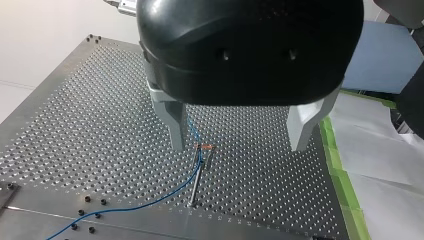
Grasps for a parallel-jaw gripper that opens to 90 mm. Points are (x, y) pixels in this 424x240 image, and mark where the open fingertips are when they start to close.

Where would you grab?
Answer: [[187, 188], [202, 191]]

